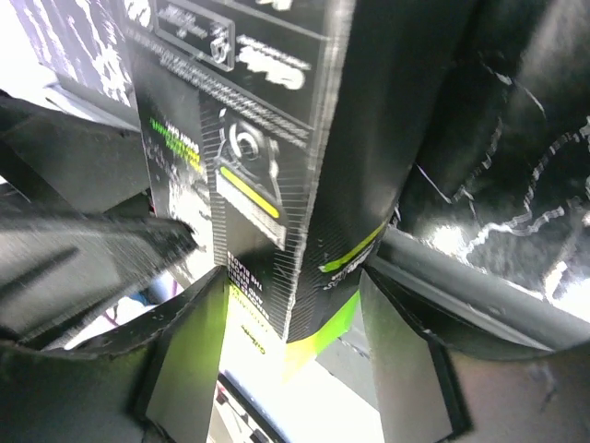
Which sits further from the lens, the point at (201, 49) or the point at (418, 360)?
=> The point at (201, 49)
Is distance camera to the point at (113, 205) smaller than 10 centimeters?
=> No
How far does the point at (447, 257) lie from the point of view of this shot?
=> 15.3 centimeters
Give the depth of the point at (332, 116) relative to the camera.
=> 7.8 centimeters
Find the distance between the point at (332, 116) and the point at (452, 79).
=> 5.8 centimeters
